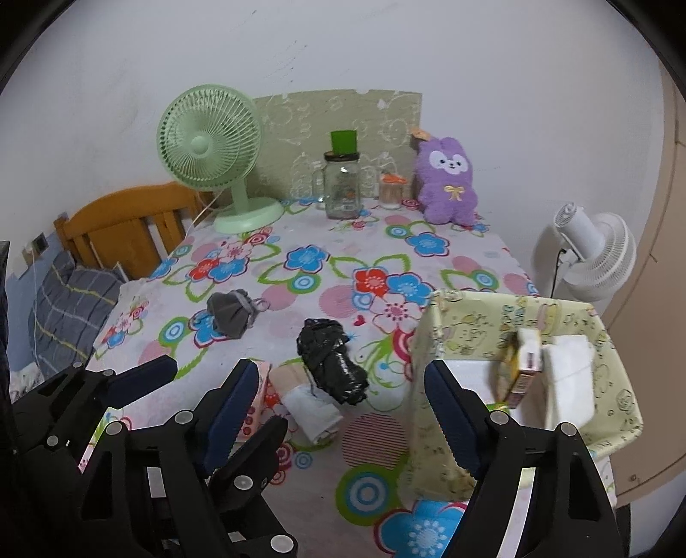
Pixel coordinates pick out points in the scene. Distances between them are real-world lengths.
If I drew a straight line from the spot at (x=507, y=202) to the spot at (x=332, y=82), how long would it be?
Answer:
That's roughly 56.1 cm.
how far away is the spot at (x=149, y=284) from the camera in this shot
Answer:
Somewhere near 40.4 cm.
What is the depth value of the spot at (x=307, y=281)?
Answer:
I'd say 38.9 cm.
